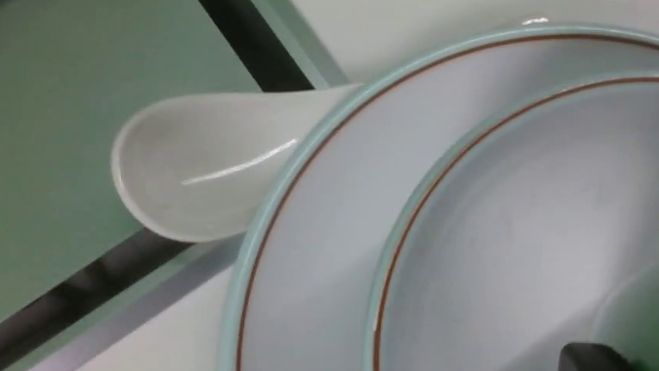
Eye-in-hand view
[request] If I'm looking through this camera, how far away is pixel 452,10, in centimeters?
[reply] 22.5 cm.
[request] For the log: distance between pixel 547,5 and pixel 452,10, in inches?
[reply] 1.2 in.
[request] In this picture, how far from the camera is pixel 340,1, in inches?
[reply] 8.9 in.
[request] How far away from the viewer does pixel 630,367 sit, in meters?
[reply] 0.104 m.
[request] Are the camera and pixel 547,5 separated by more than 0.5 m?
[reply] No.
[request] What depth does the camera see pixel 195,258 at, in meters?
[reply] 0.202 m.
